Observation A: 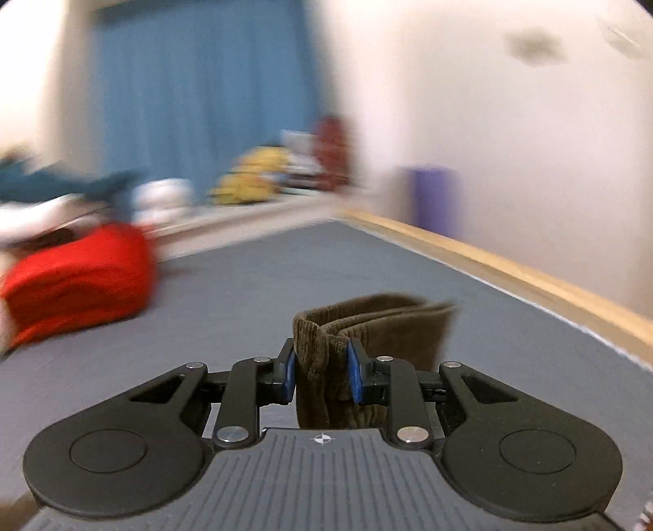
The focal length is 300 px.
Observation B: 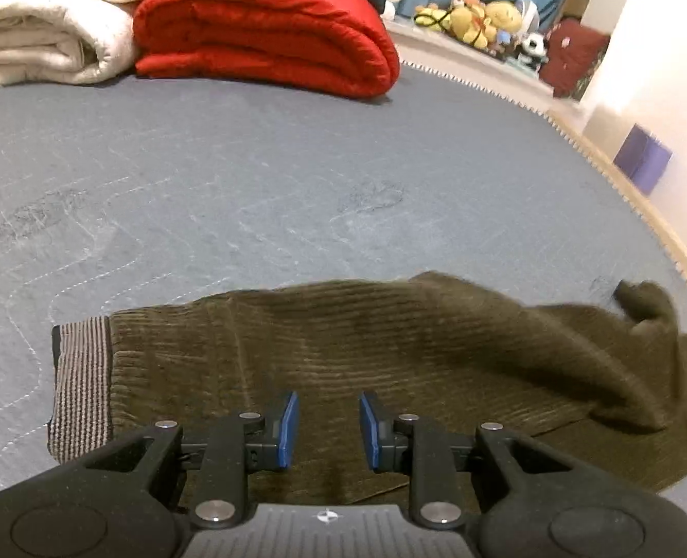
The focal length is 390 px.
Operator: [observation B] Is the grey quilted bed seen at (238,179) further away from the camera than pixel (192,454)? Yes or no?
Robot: Yes
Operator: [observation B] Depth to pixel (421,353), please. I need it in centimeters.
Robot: 29.0
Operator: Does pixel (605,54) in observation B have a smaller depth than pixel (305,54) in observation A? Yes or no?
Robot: Yes
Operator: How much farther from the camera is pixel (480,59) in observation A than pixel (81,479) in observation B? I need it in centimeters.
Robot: 74.7
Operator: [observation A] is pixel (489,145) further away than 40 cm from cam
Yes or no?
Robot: Yes
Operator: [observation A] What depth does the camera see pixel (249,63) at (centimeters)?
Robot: 167.6
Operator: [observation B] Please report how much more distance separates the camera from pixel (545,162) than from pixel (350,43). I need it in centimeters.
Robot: 22.7
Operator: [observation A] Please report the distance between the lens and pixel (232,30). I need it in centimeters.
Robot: 153.3
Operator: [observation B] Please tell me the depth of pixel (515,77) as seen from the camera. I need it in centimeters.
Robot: 128.4
